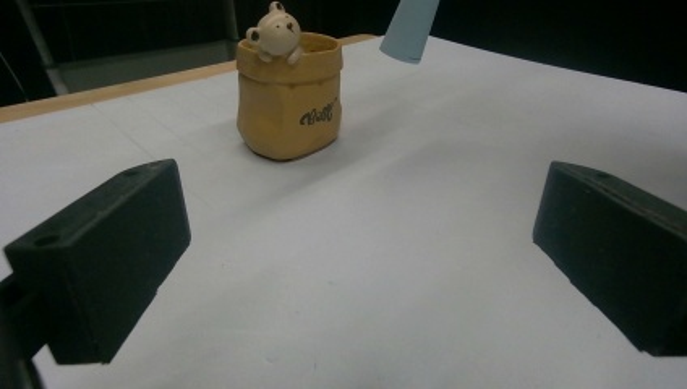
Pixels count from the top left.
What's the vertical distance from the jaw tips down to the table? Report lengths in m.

The drop is 0.082 metres.

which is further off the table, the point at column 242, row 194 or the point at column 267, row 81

The point at column 267, row 81 is higher.

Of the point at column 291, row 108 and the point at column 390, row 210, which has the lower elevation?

It's the point at column 390, row 210.

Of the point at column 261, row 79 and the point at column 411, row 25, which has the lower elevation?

The point at column 261, row 79 is lower.

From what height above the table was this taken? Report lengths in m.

The camera is at 0.143 metres.

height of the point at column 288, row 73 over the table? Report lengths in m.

It's 0.066 metres up.

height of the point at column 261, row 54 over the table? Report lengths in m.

Its height is 0.078 metres.

